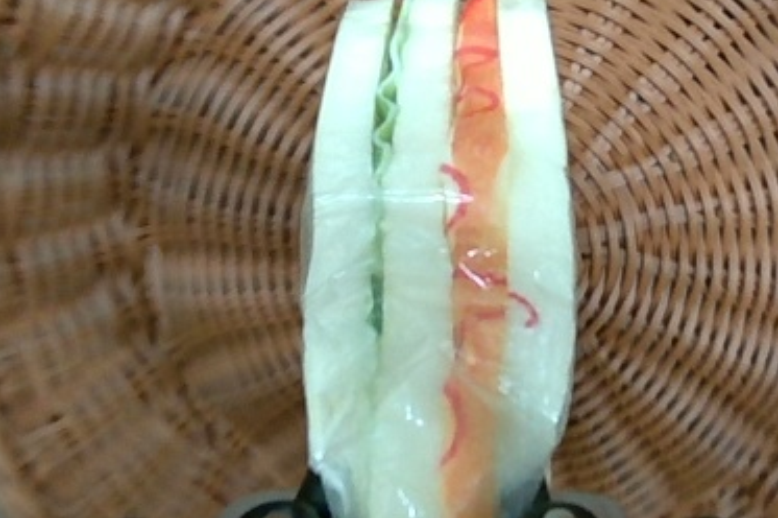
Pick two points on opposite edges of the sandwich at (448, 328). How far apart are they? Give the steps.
True span ≈ 4.7 cm
Opposite edges: (303, 328), (574, 328)
Span in pixels = 574 - 303 = 271 px
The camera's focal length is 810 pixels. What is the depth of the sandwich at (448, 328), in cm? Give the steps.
Depth = focal length × true span / span in pixels = 810 × 4.7 / 271 = 14.0 cm
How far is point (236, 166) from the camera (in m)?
0.240
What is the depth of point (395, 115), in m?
0.155
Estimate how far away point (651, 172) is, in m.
0.234
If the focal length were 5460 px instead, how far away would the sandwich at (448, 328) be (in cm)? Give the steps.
Depth = focal length × true span / span in pixels = 5460 × 4.7 / 271 = 94.7 cm
